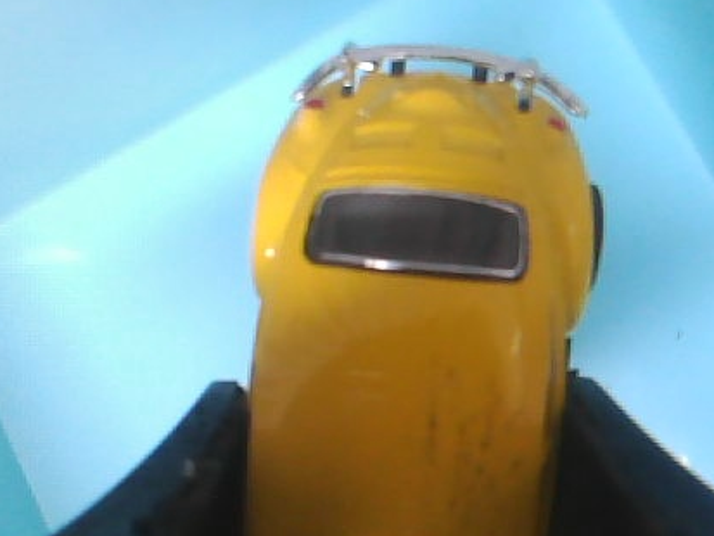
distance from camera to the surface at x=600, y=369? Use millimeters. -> Around 225 mm
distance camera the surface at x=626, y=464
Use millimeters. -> Around 88 mm
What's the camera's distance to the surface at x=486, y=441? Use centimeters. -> Around 9.5 cm
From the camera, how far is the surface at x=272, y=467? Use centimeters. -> Around 9.6 cm
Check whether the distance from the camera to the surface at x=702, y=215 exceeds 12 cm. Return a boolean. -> True
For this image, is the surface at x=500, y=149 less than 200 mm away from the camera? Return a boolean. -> True
